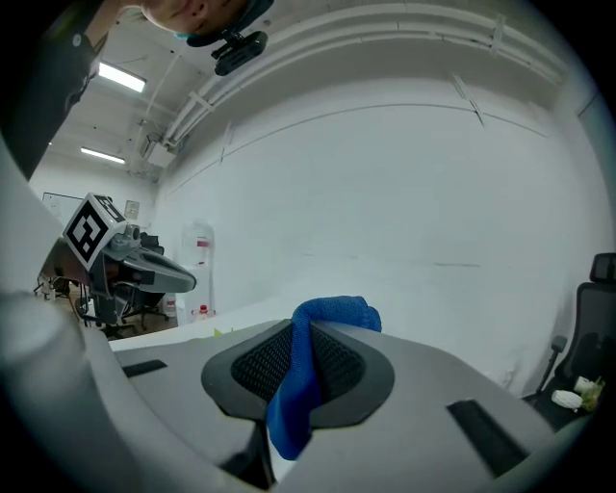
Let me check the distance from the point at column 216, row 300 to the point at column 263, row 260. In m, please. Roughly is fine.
Roughly 0.81 m
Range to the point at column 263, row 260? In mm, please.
Roughly 1060 mm
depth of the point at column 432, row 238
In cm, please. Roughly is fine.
Roughly 60 cm
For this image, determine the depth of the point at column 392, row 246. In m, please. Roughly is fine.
Roughly 0.69 m
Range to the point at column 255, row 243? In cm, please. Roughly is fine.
Roughly 111 cm
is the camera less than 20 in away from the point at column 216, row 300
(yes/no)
No
